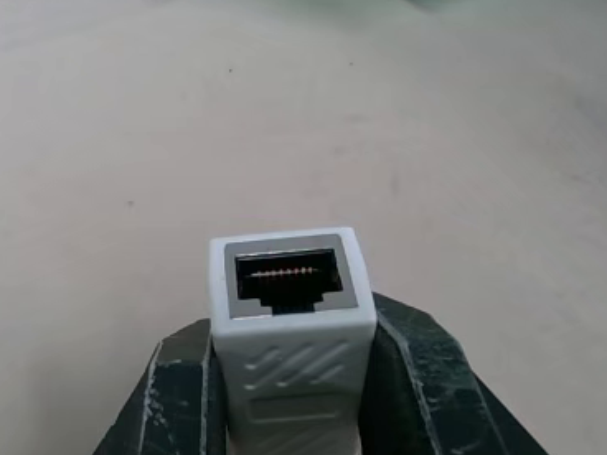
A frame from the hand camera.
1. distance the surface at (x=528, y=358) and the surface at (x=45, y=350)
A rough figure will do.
84 mm
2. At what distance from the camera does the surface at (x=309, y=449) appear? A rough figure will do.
93 mm
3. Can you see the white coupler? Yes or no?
Yes
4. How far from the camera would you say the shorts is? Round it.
I can't spot any shorts.
